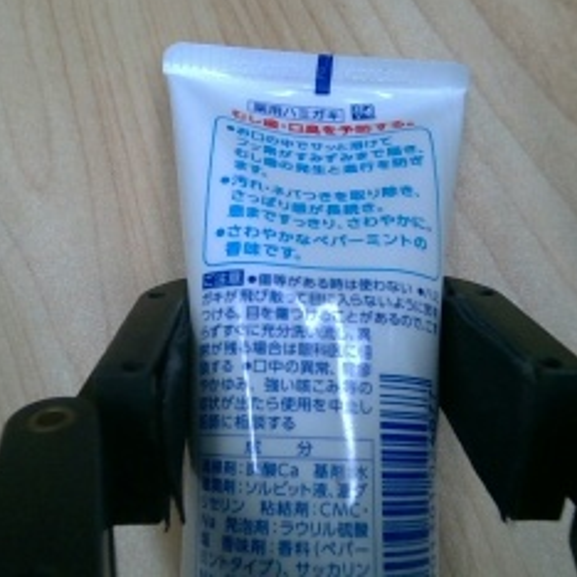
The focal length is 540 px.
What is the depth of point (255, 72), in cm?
9.0
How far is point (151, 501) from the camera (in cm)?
7.0
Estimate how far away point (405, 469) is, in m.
0.075
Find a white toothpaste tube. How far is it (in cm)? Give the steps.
Position in the image: (316, 134)
Edge pixels: (193, 310), (437, 310)
Span in the image = 437 − 193 = 244 px
True span ≈ 3.8 cm
Depth = focal length × true span / span in the image = 540 × 3.8 / 244 = 8.4 cm
